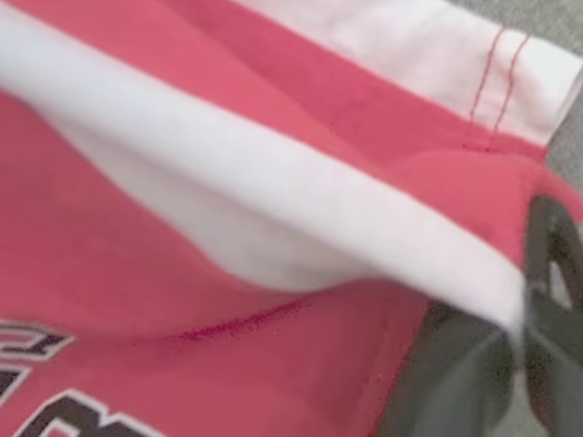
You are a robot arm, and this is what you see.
Query: From where this photo was taken, how far away is the point at (270, 340)?
Result: approx. 0.137 m
Query: Give an estimate of the distance between the point at (270, 340) and the point at (293, 37).
Result: approx. 0.060 m
Query: Now find how far the point at (492, 87) is from the point at (400, 63).
Result: approx. 0.019 m
Query: Need depth of the point at (293, 37) from the camera.
Result: approx. 0.147 m
Query: Tell me the distance from the viewpoint to the point at (400, 63).
Result: approx. 0.142 m
Query: Depth estimate for the point at (492, 87), please.
Result: approx. 0.136 m
